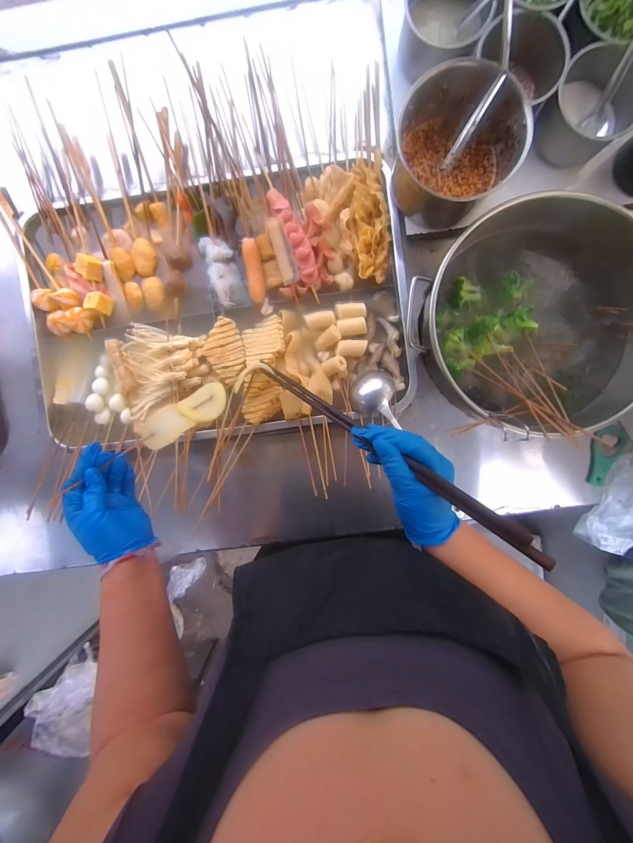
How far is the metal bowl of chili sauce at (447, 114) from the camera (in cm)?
41.3
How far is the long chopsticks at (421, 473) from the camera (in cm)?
34.5
